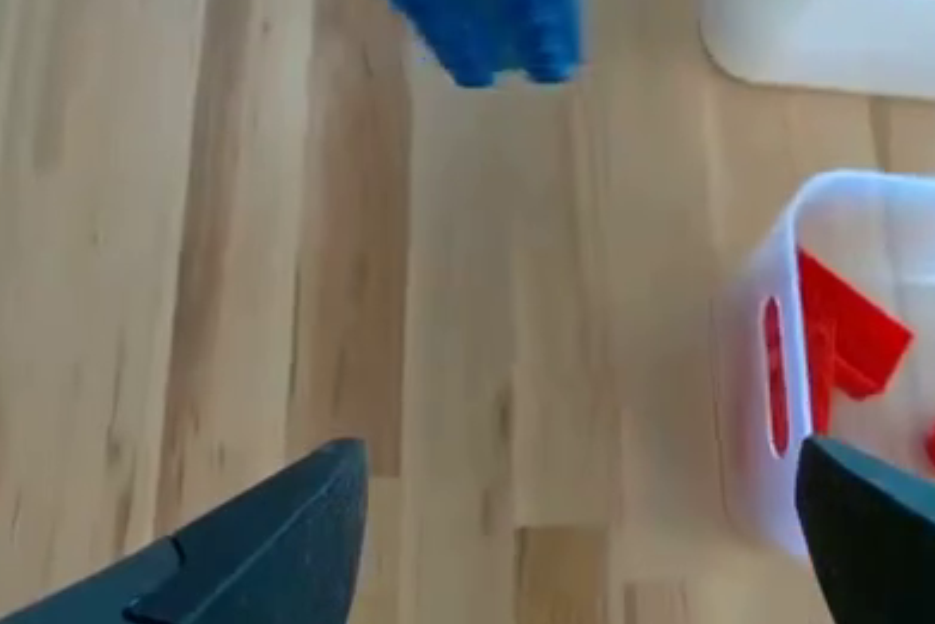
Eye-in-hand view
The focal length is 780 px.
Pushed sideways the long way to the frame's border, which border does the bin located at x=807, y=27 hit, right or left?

Left

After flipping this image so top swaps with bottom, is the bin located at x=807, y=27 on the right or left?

Right

